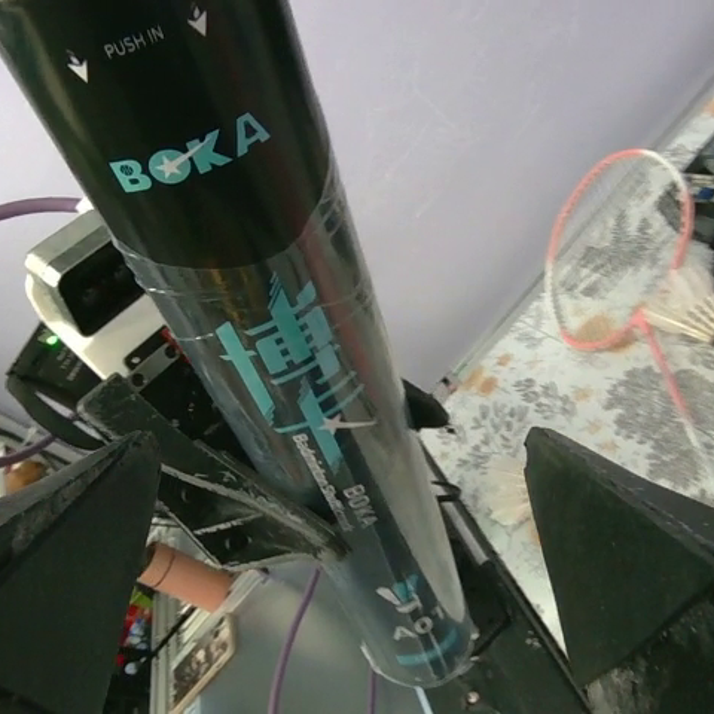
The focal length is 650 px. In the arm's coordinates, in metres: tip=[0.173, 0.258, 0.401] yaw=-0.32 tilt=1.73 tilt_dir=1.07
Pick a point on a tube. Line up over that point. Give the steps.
Tube: pixel (243, 268)
Spot straight below the gripper: right of the image
Error right in the image ~ 0.001 m
Error up in the image ~ 0.038 m
Image right, in the arm's axes = (cos(yaw), sin(yaw)) = (cos(-0.32), sin(-0.32)) = (0.949, -0.315)
Image up, in the arm's axes = (-sin(yaw), cos(yaw)) = (0.315, 0.949)
Move = error right * image right + error up * image up = 0.001 * (0.949, -0.315) + 0.038 * (0.315, 0.949) = (0.013, 0.036) m
New position = tip + move = (0.173, 0.258) + (0.013, 0.036) = (0.186, 0.294) m
Distance to move = sqrt(0.013**2 + 0.036**2) = 0.038 m
Lined up to begin with (within 0.02 m)? 0.038 >= 0.02, so no
